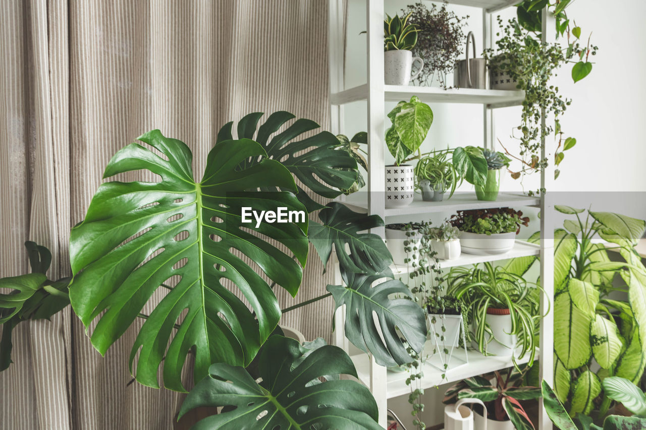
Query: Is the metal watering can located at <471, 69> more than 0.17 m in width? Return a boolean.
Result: false
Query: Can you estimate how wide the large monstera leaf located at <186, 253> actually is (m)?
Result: 0.46 m
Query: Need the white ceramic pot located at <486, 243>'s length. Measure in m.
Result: 0.18 m
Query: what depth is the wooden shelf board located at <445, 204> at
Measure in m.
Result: 1.84 m
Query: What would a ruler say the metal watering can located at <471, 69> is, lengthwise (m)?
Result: 0.18 m
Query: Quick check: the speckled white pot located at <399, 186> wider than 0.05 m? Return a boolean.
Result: true
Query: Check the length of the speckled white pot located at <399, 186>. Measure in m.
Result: 0.12 m
